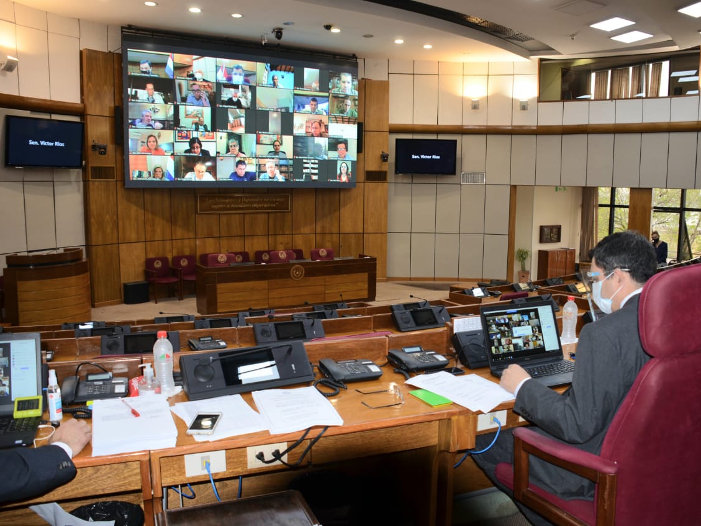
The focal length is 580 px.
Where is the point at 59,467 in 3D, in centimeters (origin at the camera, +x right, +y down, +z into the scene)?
(-92, 65, 187)

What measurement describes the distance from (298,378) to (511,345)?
1.12m

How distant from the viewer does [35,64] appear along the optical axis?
8215 millimetres

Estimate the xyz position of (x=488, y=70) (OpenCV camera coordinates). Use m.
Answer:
(2.64, -3.68, 11.12)

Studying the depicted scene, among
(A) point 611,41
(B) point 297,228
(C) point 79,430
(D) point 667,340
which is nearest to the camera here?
(D) point 667,340

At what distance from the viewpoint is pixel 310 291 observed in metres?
9.13

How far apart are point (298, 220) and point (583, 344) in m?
9.11

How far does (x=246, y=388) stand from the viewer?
261 cm

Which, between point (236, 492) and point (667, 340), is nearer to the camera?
point (667, 340)

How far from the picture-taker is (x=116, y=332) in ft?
13.4

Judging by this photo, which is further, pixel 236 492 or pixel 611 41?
pixel 611 41

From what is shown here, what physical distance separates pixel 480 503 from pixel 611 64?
9.75 m

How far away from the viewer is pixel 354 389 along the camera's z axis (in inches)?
107

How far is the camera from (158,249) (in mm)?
9736

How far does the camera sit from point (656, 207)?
41.8 ft

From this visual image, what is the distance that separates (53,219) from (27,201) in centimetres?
44

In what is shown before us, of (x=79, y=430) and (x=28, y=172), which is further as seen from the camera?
(x=28, y=172)

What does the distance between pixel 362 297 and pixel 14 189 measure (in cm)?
529

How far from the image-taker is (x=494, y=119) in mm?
11130

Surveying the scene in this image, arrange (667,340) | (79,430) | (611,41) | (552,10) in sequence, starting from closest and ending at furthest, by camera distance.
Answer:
1. (667,340)
2. (79,430)
3. (552,10)
4. (611,41)

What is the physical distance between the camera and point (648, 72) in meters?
10.3

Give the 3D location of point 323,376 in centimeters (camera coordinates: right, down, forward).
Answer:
(-13, 56, 287)

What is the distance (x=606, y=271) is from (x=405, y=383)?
106 centimetres
